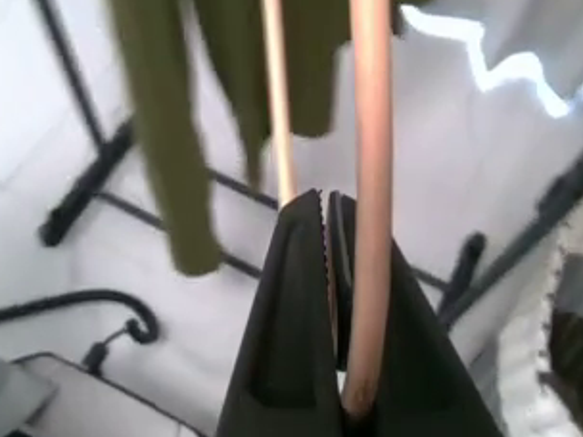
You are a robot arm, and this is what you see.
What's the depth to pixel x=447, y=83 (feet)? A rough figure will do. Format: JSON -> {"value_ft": 5}
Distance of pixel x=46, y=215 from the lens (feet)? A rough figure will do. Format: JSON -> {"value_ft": 4}
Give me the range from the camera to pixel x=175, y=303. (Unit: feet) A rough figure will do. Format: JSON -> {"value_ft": 4}
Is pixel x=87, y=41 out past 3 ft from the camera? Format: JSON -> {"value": true}
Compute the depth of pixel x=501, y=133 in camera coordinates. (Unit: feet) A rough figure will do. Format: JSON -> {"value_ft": 4}
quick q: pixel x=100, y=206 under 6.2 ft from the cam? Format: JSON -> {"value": true}
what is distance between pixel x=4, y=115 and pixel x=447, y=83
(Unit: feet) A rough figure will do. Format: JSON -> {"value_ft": 3}
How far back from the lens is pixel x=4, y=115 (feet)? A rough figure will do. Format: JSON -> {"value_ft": 4}
